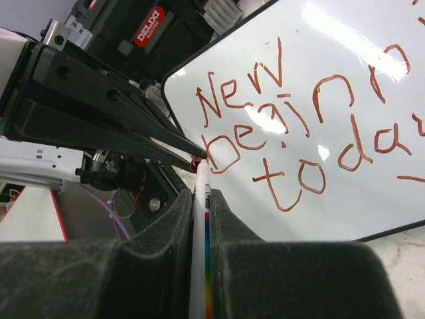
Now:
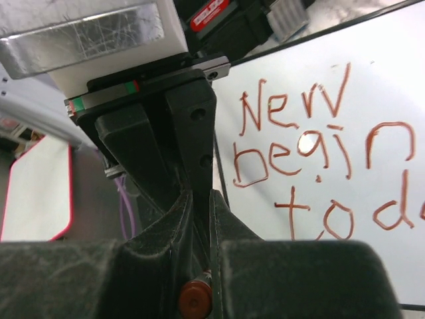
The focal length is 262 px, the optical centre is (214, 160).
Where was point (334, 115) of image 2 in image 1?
[280, 85]
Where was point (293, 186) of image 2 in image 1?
[264, 158]
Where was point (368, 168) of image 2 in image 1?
[321, 122]
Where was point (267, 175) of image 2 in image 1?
[238, 155]
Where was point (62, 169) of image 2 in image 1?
[50, 214]
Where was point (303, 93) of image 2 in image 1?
[248, 74]
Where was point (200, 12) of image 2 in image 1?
[141, 29]
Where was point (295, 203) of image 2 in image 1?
[270, 172]
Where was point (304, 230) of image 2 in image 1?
[285, 195]
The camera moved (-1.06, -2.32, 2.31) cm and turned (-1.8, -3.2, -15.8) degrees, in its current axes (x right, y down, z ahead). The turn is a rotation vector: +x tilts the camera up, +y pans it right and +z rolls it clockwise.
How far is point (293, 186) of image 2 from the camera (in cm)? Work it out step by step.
Match in image 1: (264, 158)
Lens distortion: small
With the camera's turn undone = (264, 158) rotated by (1.8, 3.2, 15.8) degrees = (279, 166)
Parallax in y = 166 - 186 = -20 px
Pixels from centre = 166 - 160 = 6 px
Depth = (focal length × move down - pixels from centre × move ahead) / parallax = (262 × (-2.32) - 6 × 2.31) / (-20) = (-607.84 - 13.86) / (-20) = -621.7 / (-20) = 31.1 cm
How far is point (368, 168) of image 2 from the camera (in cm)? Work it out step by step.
Match in image 1: (321, 122)
Lens distortion: small
With the camera's turn undone = (321, 122) rotated by (1.8, 3.2, 15.8) degrees = (346, 146)
Parallax in x = 346 - 368 = -22 px
Pixels from centre = 346 - 214 = 132 px
Depth = (focal length × move right - pixels from centre × move ahead) / parallax = (262 × (-1.06) - 132 × 2.31) / (-22) = (-277.72 - 304.92) / (-22) = -582.64 / (-22) = 26.5 cm
